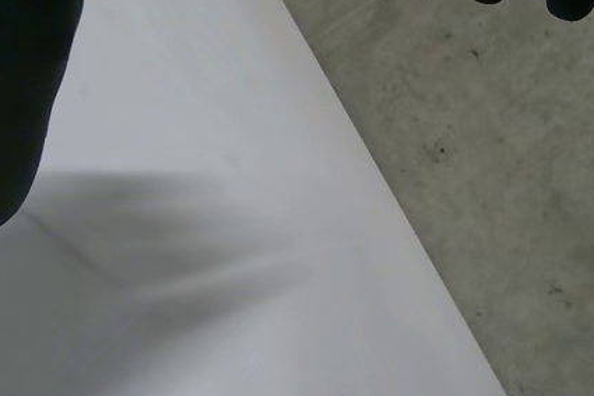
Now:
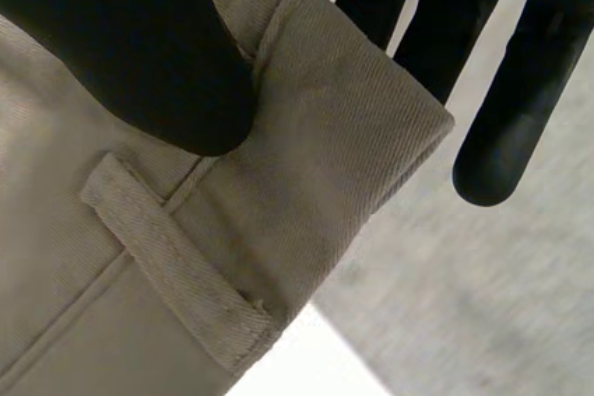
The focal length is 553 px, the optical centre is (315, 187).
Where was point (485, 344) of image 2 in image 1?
[566, 251]
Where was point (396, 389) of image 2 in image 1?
[452, 281]
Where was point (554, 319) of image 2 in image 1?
out of view
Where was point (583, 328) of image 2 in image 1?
out of view
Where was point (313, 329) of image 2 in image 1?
[385, 195]
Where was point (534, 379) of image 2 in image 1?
out of view
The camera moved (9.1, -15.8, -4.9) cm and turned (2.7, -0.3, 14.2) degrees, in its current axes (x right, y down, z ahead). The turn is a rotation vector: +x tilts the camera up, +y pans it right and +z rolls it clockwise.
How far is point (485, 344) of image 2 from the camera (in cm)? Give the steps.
Same point in image 1: (566, 251)
Lens distortion: small
Corrected for the turn = (566, 251) rotated by (-2.7, 0.3, -14.2) degrees = (582, 213)
Shift in y = 213 - 344 = -131 px
Pixels from centre = 213 - 187 = 26 px
Depth = (focal length × move down - pixels from centre × move ahead) / shift = (553 × (-15.8) - 26 × (-4.9)) / (-131) = (-8737.4 - (-127.4)) / (-131) = -8610 / (-131) = 65.7 cm
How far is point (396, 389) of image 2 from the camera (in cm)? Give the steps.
Same point in image 1: (452, 281)
Lens distortion: small
Corrected for the turn = (452, 281) rotated by (-2.7, 0.3, -14.2) degrees = (478, 271)
Shift in y = 271 - 389 = -118 px
Pixels from centre = 271 - 187 = 84 px
Depth = (focal length × move down - pixels from centre × move ahead) / shift = (553 × (-15.8) - 84 × (-4.9)) / (-118) = (-8737.4 - (-411.6)) / (-118) = -8325.8 / (-118) = 70.6 cm
